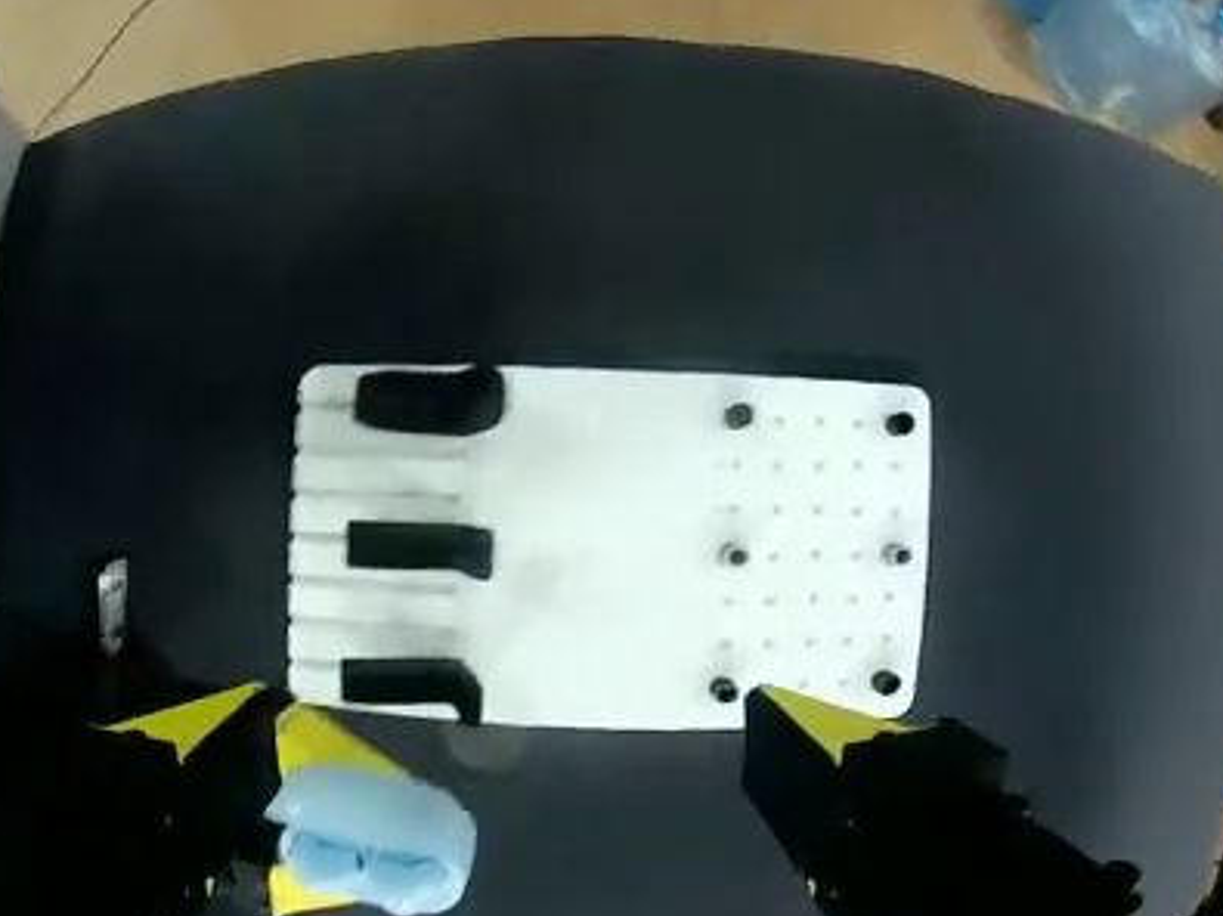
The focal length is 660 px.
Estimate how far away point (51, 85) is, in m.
1.212
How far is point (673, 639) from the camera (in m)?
0.275
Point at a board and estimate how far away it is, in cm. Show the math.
Location: (608, 475)
Edges: (602, 729), (613, 370)
Span in pixels = sqrt((613 - 602)^2 + (729 - 370)^2) = 359 px
Actual span ≈ 15.9 cm
Depth = focal length * actual span / span in pixels = 660 * 15.9 / 359 = 29.2 cm
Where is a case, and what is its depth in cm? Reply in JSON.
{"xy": [366, 837], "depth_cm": 13.4}
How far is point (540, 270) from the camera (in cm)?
29.6
